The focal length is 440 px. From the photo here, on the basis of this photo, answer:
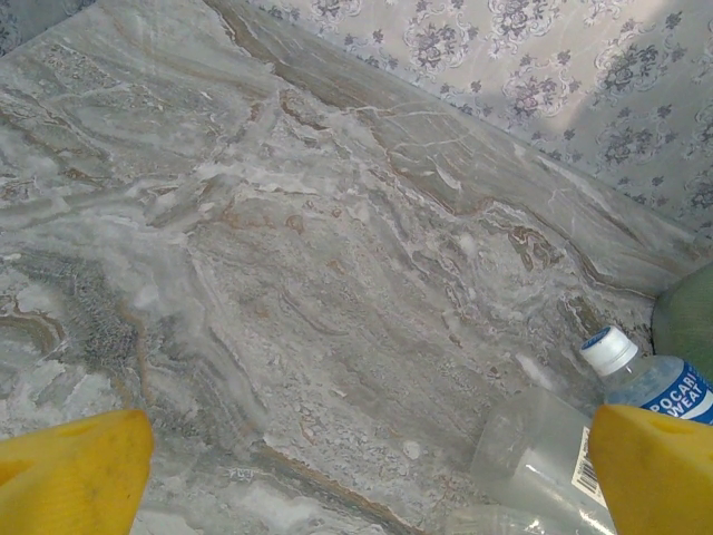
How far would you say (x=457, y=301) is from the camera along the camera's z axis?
1.054 feet

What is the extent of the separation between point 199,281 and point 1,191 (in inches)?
4.97

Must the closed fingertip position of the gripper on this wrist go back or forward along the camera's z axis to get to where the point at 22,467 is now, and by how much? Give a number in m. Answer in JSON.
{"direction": "back", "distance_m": 0.024}

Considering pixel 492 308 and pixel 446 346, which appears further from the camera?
pixel 492 308

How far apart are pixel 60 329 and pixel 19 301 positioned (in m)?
0.027

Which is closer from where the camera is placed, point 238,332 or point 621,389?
point 238,332

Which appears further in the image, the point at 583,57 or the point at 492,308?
the point at 583,57

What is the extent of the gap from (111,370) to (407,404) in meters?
0.166

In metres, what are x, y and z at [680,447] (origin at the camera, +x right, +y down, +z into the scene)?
(0.051, 0.029, 0.069)

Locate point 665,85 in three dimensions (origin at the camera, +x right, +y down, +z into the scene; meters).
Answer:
(0.289, -0.174, 0.411)

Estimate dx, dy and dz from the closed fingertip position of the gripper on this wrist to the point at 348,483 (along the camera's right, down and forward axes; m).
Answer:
(-0.009, 0.080, 0.140)

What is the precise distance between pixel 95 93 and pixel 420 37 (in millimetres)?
303

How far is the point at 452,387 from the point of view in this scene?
0.929 ft

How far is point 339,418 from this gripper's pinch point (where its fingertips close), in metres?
0.165

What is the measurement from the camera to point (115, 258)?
25.6cm

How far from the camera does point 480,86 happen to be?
46.2 cm

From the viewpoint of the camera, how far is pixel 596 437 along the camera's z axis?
0.297ft

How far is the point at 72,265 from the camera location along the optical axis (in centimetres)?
24.6

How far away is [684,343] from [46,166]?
47.0cm

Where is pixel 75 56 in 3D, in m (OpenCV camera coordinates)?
(-0.217, -0.160, 0.326)

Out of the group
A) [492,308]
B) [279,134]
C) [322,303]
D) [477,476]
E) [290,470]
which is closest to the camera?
[290,470]

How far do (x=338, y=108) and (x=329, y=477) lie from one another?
0.302 m

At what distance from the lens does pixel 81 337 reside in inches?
8.98

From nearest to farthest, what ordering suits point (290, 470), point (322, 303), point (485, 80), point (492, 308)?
1. point (290, 470)
2. point (322, 303)
3. point (492, 308)
4. point (485, 80)

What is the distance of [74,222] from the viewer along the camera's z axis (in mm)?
259

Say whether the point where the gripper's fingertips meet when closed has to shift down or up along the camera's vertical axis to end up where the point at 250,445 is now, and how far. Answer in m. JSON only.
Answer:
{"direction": "down", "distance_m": 0.057}

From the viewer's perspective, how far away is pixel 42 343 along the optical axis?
0.724 ft
